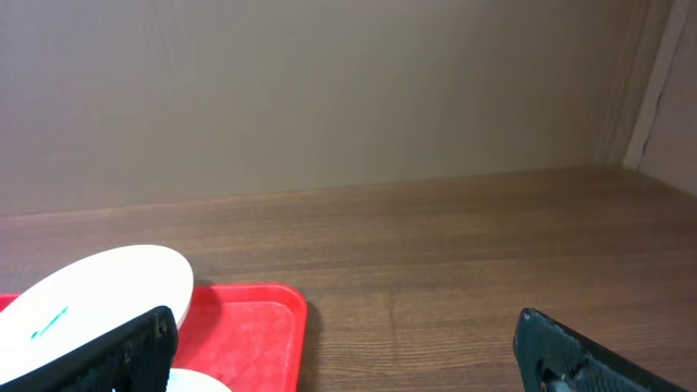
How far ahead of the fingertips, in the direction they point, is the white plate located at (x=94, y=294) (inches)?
~8.9 in

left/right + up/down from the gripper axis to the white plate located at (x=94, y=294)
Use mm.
Left by 274 mm and down by 185 mm

